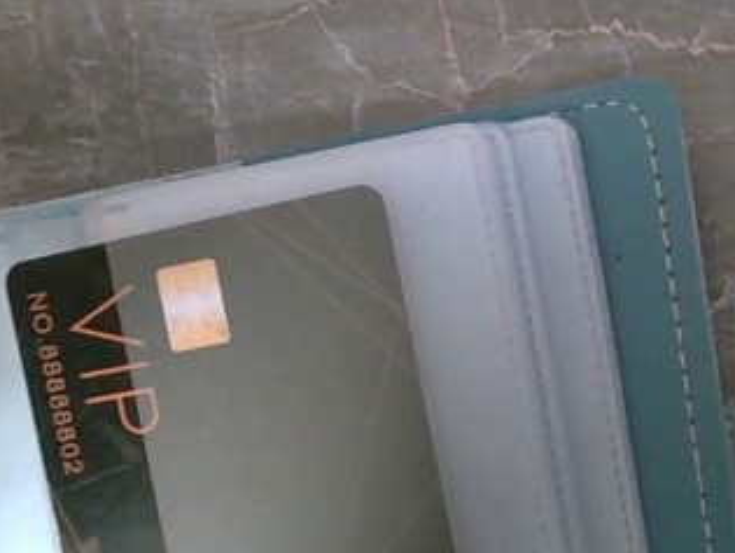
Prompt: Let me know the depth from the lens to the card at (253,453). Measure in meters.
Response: Close to 0.119 meters.

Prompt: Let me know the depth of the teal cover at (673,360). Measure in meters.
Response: Close to 0.107 meters.

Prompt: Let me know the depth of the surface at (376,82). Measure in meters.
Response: Close to 0.125 meters.

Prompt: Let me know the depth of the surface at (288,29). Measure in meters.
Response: Close to 0.128 meters.

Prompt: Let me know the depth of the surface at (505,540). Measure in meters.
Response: Close to 0.111 meters.

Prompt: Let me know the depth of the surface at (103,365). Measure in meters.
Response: Close to 0.124 meters.

